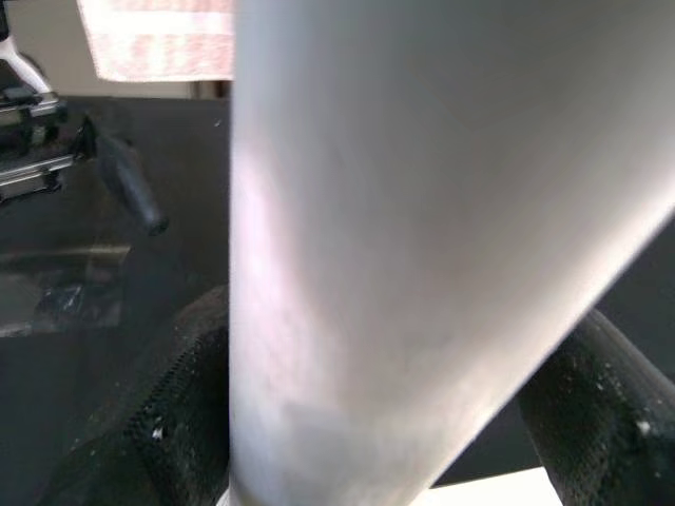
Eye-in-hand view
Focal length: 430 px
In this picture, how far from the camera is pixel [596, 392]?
approx. 0.062 m

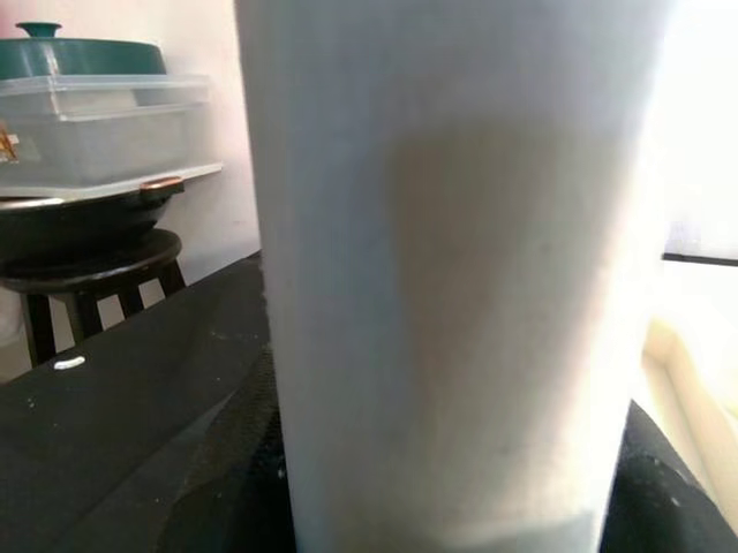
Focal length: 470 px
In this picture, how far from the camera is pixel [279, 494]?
approx. 0.062 m

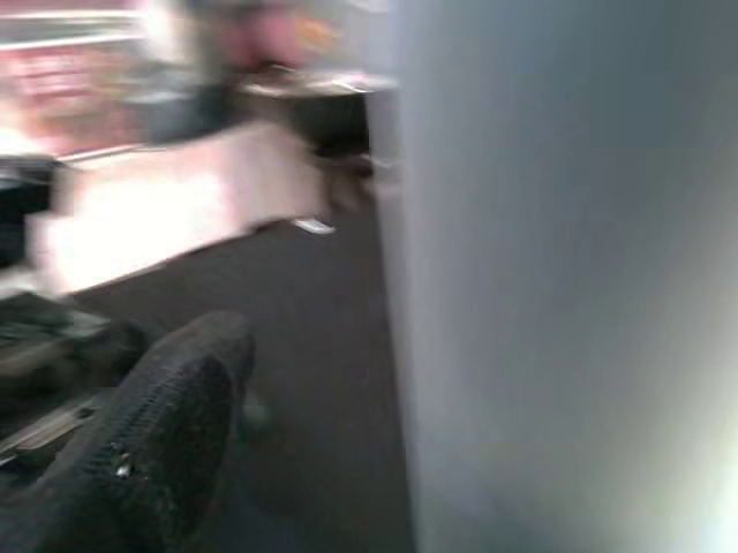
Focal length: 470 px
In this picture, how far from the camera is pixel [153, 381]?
approx. 0.072 m

